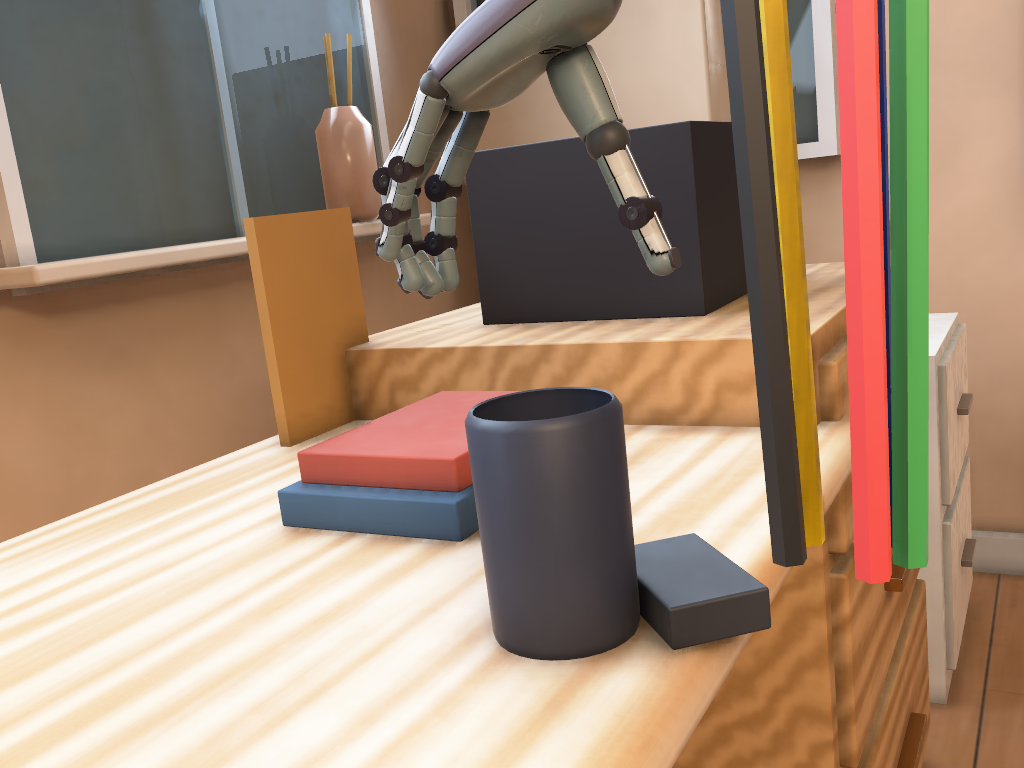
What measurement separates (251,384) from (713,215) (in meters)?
1.214

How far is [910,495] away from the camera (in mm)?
263

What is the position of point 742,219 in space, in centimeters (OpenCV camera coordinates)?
(6.3, -4.5, 26.3)

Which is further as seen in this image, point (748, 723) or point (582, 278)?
point (582, 278)

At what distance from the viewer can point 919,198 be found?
0.809 ft

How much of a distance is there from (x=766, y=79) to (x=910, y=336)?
8.1 centimetres

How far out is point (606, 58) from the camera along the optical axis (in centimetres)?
229.0

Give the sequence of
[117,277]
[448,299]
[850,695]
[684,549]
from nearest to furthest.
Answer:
[684,549]
[850,695]
[117,277]
[448,299]

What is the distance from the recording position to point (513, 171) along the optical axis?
1194 mm

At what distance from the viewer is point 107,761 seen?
0.484m

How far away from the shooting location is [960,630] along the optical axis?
1.873 meters

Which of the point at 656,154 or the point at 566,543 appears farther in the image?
the point at 656,154

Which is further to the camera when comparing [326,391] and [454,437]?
[326,391]

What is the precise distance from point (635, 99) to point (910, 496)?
2.141 metres

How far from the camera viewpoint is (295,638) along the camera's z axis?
600 millimetres

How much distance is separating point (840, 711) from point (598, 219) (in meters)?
0.606

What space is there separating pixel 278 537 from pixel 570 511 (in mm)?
363

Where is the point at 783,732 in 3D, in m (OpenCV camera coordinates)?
(0.286, 0.367, 1.022)

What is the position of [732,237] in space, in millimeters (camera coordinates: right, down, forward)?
(275, -183, 1211)

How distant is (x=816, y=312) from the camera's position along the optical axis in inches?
41.39

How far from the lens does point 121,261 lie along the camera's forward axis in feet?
5.007

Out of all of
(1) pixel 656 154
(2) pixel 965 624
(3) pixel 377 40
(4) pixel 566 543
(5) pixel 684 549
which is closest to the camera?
(4) pixel 566 543

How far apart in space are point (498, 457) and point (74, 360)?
4.542 ft
